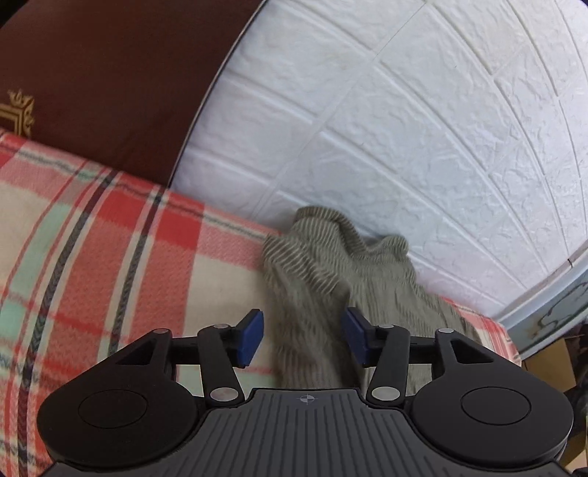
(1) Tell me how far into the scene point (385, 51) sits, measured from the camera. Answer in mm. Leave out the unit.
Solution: 173
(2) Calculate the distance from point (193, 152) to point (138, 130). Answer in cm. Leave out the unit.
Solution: 5.9
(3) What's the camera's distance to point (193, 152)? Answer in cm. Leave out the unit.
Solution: 22.5
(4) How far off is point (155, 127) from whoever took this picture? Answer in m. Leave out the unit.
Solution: 0.180
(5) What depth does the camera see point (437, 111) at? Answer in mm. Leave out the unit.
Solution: 215
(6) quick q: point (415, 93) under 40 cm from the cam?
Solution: Yes.
